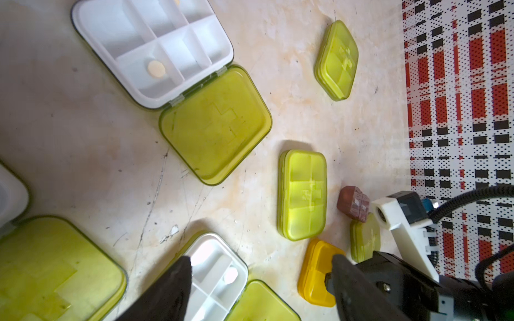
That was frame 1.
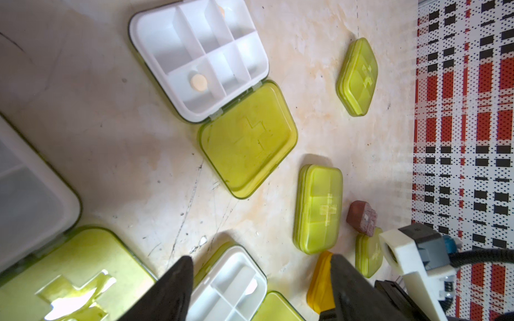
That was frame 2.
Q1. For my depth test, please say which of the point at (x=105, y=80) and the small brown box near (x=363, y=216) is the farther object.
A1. The small brown box near (x=363, y=216)

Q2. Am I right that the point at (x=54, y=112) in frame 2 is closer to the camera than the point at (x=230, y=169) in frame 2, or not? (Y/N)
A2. Y

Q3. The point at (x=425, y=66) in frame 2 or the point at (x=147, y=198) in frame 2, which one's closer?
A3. The point at (x=147, y=198) in frame 2

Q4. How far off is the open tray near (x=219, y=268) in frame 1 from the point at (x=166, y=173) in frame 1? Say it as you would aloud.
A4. Eight centimetres

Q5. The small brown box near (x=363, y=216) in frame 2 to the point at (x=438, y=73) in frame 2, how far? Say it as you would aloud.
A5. Fifty-four centimetres

